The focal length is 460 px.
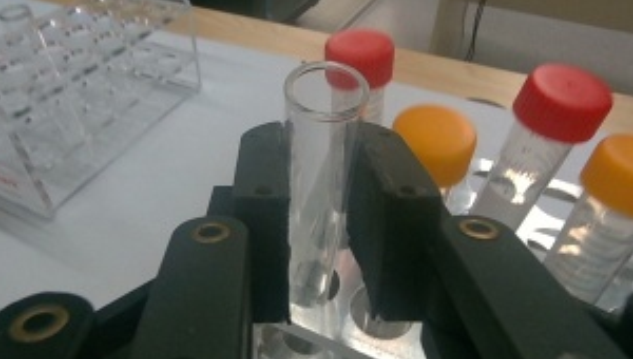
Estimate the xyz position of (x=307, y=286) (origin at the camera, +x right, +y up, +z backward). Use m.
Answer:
(-0.002, -0.024, -0.106)

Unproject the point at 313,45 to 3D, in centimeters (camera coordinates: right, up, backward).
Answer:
(-0.4, 13.7, -46.6)

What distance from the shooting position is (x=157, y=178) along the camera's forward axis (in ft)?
0.927

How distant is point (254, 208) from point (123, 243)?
0.195 m

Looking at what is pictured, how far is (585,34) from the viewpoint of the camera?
2.094 m

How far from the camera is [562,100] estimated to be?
11.7 cm

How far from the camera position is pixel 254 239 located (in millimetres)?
77

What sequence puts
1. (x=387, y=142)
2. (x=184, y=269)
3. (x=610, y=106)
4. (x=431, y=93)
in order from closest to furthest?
(x=184, y=269) < (x=387, y=142) < (x=610, y=106) < (x=431, y=93)

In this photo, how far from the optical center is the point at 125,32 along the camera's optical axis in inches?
10.95

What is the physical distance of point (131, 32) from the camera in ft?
0.913

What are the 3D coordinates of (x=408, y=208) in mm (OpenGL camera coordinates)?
(15, -5, -77)

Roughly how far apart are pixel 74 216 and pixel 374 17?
206.5cm

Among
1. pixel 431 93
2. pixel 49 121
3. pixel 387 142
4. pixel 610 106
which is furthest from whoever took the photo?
pixel 431 93

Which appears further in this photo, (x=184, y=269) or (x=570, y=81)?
(x=570, y=81)

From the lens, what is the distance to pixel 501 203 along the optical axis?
145 millimetres

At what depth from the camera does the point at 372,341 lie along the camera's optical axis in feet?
0.431

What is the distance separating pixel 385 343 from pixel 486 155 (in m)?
0.213

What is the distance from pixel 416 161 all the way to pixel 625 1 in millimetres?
1499

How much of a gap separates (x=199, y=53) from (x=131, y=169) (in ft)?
0.509

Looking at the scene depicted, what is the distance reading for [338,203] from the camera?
0.310 feet

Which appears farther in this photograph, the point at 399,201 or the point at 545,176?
the point at 545,176

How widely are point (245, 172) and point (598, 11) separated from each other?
4.994ft

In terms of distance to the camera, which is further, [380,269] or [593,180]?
[593,180]
